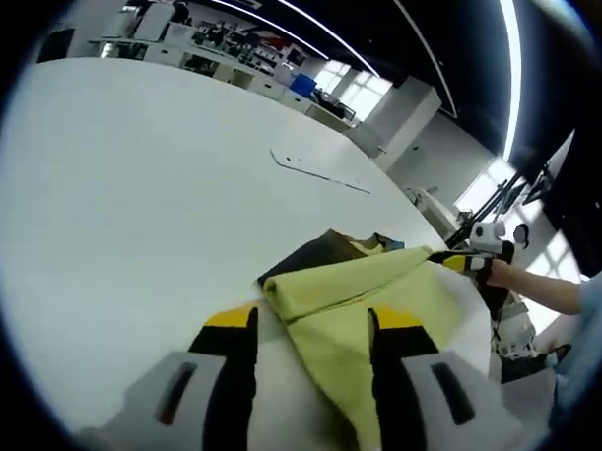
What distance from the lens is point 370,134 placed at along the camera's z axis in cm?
264.1

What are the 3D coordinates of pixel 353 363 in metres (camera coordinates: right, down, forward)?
(0.037, 0.103, 0.125)

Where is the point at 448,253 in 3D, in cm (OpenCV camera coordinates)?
(28.9, 5.7, 33.0)

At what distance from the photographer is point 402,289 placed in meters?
0.245

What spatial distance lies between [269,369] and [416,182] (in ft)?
16.804

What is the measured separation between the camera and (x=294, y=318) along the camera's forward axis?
0.137 m

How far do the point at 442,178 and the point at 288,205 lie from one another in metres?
4.925

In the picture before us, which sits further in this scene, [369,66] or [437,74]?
[369,66]

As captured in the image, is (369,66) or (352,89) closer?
(369,66)

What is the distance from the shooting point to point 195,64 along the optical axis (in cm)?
274.4

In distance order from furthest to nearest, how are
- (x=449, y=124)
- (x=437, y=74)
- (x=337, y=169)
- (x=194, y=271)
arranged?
(x=449, y=124), (x=437, y=74), (x=337, y=169), (x=194, y=271)

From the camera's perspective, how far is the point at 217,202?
19.0 cm

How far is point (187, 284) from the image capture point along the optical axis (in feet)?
0.396

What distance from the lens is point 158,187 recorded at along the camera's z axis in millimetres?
157

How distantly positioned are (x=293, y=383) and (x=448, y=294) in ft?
1.332

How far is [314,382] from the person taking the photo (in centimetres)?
11.4

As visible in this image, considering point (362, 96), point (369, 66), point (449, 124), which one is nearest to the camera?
point (449, 124)

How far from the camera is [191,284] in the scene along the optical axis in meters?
0.123

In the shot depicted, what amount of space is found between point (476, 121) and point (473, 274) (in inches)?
191.15

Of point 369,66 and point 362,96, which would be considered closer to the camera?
point 369,66

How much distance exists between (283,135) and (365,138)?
258.2cm

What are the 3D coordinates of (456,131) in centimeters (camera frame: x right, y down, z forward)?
(365.9, -223.1, 351.1)

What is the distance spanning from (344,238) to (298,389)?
17.9 cm
